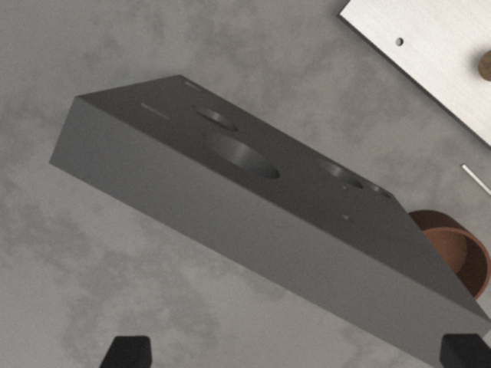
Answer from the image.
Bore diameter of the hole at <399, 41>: 0.2 inches
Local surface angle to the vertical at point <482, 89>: 90 degrees
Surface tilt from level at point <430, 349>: 0 degrees
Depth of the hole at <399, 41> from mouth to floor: 0.3 inches
